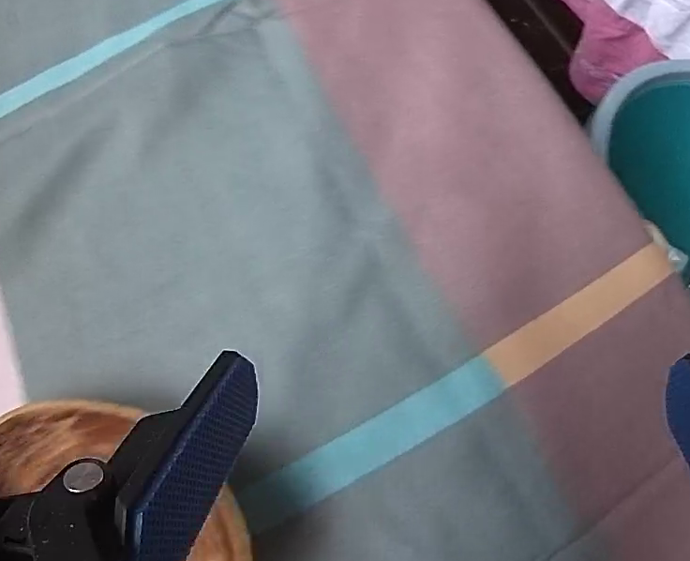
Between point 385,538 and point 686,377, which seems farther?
point 385,538

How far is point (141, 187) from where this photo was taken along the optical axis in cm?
21.3

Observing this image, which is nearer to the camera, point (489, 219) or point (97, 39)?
point (489, 219)

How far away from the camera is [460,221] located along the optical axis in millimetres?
209

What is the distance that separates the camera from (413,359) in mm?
191

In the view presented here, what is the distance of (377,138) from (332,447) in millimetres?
117

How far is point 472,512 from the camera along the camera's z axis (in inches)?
6.84

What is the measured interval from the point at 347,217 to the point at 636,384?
12.2 centimetres

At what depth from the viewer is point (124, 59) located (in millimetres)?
235

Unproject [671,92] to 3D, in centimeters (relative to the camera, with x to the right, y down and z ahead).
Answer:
(22.2, -12.7, 33.4)

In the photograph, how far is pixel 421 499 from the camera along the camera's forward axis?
17.6 centimetres

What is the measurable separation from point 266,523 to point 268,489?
0.011 m

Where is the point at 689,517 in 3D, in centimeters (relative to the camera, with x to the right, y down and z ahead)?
(11.9, 9.1, 17.0)

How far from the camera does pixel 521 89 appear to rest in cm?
23.4

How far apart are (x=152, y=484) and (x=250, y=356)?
112mm

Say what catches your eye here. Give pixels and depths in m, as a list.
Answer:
- table (193, 163): 0.216 m

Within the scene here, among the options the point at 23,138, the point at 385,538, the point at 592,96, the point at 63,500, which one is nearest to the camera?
the point at 63,500

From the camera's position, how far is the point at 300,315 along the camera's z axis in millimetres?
196
